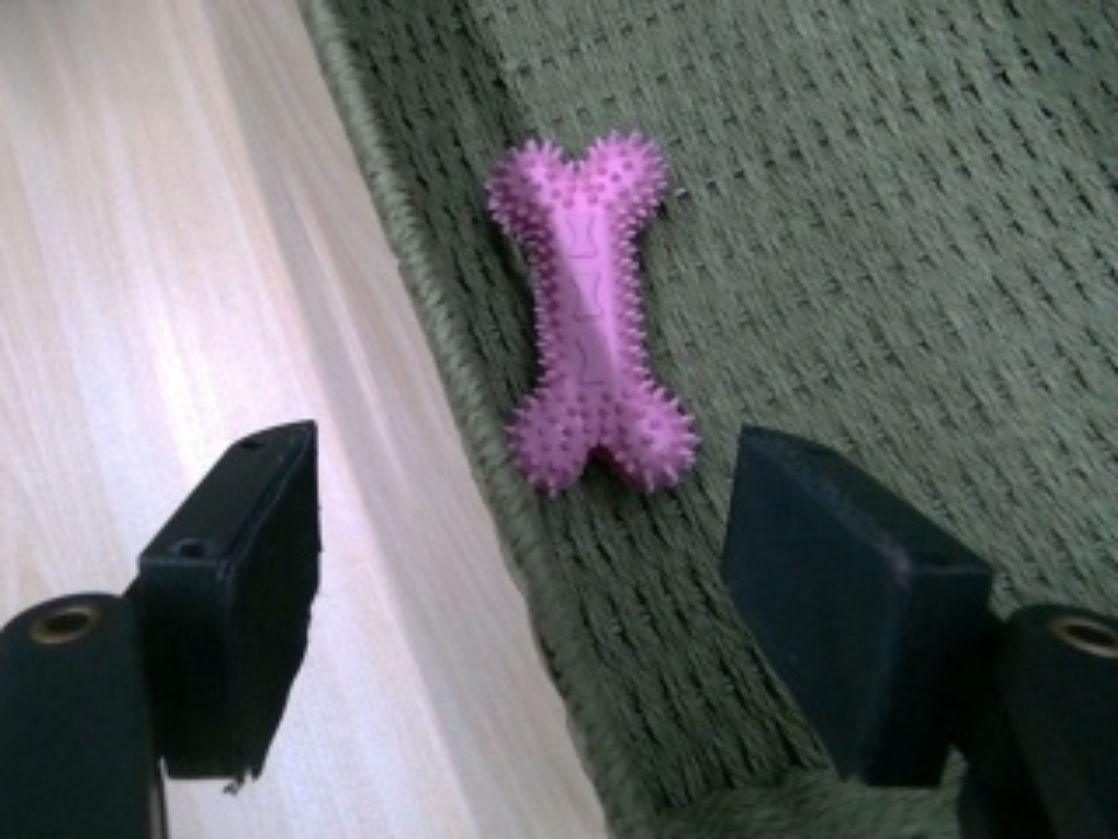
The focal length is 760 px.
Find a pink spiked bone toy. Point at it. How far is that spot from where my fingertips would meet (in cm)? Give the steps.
Where the fingertips would meet: at (509, 463), depth ≈ 11.2 cm
Pink spiked bone toy: at (571, 208), depth ≈ 24.1 cm
Forward = object depth − fingertip depth = 24.1 − 11.2 = 12.9 cm
Right of the fingertips ≈ 3.0 cm
Down from the fingertips ≈ -7.4 cm
Total distance = √(forward² + right² + down²) = √(12.9² + 3.0² + (-7.4)²) = 15.2 cm
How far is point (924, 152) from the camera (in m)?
0.259
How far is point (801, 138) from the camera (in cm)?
26.7
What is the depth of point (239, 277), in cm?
28.9
